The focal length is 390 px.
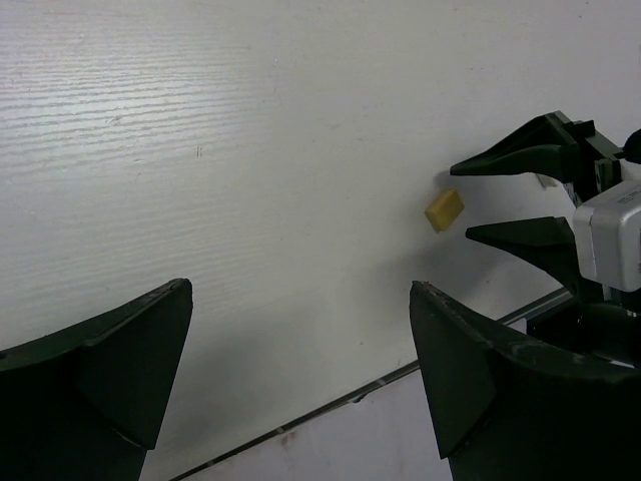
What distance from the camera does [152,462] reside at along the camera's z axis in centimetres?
24.6

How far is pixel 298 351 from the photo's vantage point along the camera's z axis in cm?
29.1

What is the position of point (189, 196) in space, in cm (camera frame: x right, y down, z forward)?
(-7.7, -3.0, 24.6)

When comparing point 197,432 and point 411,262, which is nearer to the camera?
point 197,432

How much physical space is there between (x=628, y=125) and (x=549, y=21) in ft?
0.664

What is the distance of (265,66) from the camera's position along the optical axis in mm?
264

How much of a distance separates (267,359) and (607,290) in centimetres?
20.9

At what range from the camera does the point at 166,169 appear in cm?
23.8

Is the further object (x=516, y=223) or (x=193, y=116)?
(x=516, y=223)

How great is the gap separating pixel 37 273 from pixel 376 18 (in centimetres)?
29.1

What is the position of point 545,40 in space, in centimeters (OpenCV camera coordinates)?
(24.5, -21.5, 41.0)

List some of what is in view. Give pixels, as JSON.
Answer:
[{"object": "pale grey block", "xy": [546, 180]}]

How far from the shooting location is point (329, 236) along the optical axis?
0.297 metres

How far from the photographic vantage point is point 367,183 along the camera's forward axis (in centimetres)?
31.1

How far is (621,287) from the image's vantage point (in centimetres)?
18.3

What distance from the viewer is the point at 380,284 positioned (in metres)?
0.324

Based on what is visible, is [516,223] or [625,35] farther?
[625,35]

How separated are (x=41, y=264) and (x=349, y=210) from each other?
0.202 meters
